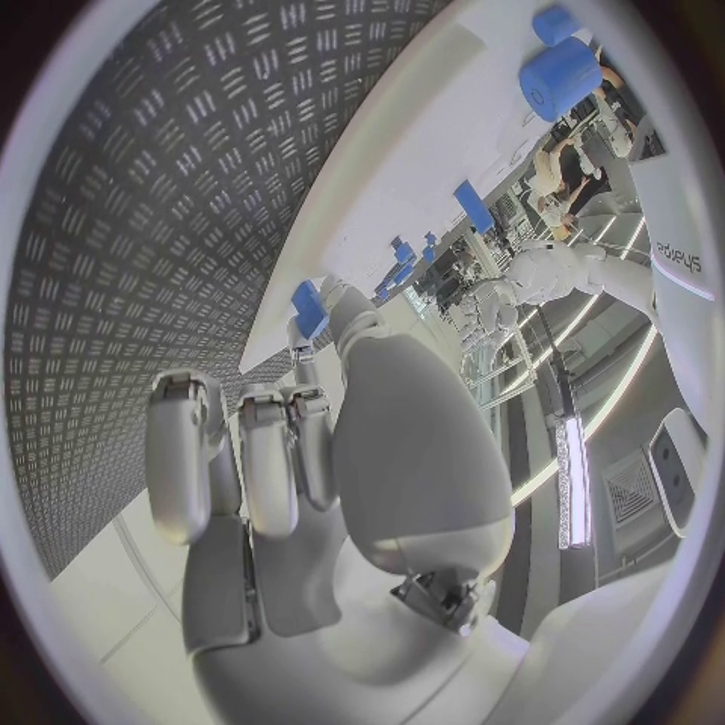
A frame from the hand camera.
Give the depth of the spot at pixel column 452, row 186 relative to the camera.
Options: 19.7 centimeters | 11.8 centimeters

11.8 centimeters

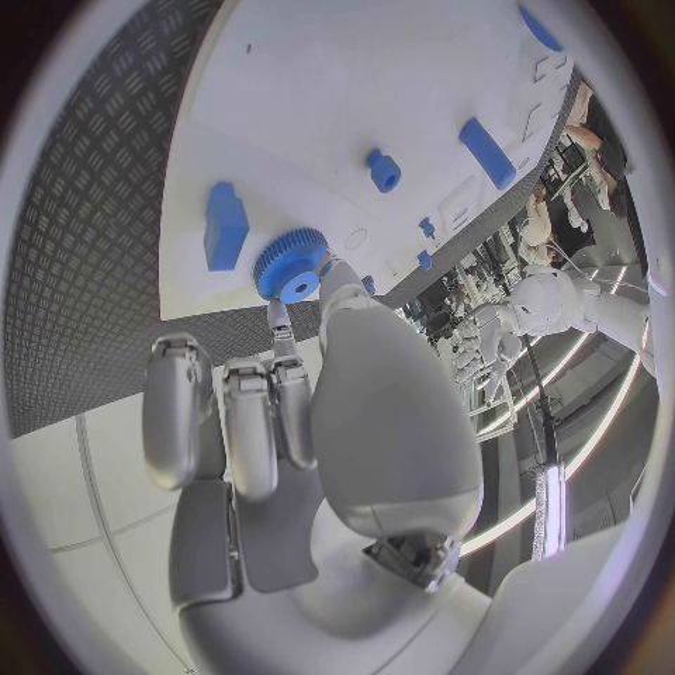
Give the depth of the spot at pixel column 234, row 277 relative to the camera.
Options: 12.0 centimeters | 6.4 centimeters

12.0 centimeters

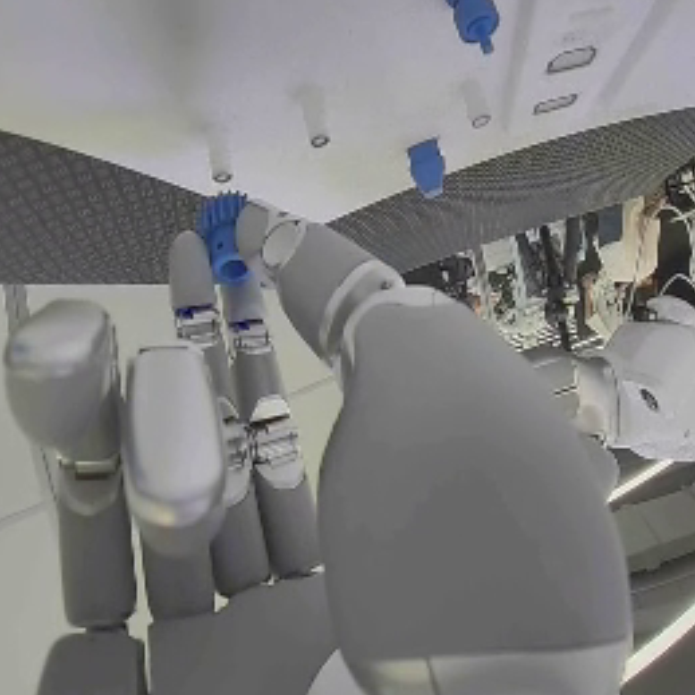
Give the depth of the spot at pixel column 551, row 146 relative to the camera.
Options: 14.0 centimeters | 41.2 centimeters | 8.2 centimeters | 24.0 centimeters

24.0 centimeters

